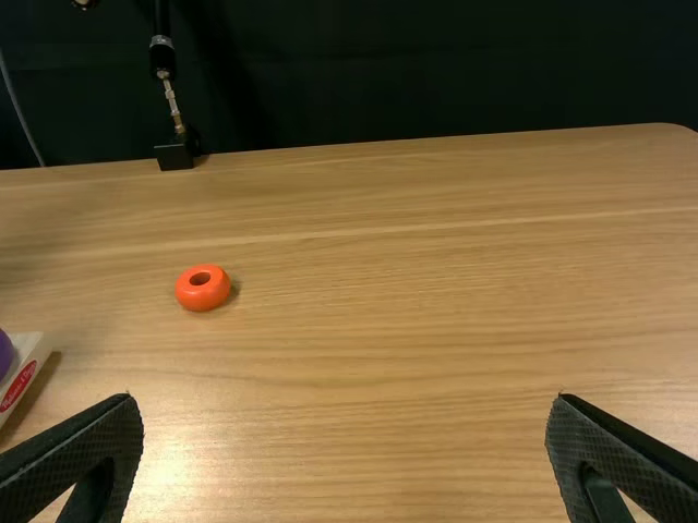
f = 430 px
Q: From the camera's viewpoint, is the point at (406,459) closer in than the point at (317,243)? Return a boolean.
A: True
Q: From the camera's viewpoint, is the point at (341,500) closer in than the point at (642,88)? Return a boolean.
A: True
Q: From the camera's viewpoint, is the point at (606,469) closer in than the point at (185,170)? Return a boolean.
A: True
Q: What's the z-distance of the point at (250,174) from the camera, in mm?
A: 544
